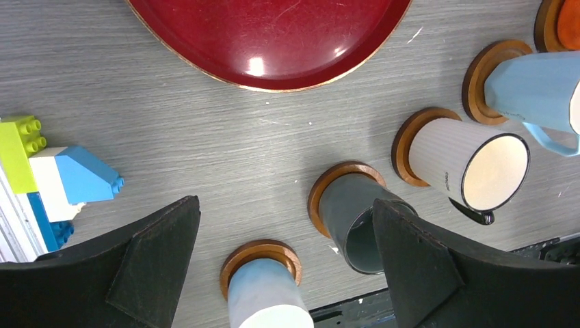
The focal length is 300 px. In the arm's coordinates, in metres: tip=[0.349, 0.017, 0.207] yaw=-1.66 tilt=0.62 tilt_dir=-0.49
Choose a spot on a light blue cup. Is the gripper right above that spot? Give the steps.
Light blue cup: at (532, 90)
Where the gripper would land: (241, 130)
Error right in the image: about 0.305 m
Error up in the image: about 0.042 m
Image right, in the arm's axes = (cos(yaw), sin(yaw)) = (cos(-1.66), sin(-1.66)) = (-0.089, -0.996)
Image up, in the arm's axes = (-sin(yaw), cos(yaw)) = (0.996, -0.089)
Move = error right * image right + error up * image up = 0.305 * (-0.089, -0.996) + 0.042 * (0.996, -0.089) = (0.015, -0.308) m
Target = tip + move = (0.349, 0.017) + (0.015, -0.308) = (0.364, -0.291) m
Length of the move = sqrt(0.015^2 + (-0.308)^2) = 0.308 m
Lined up (within 0.02 m)? 0.308 >= 0.02, so no
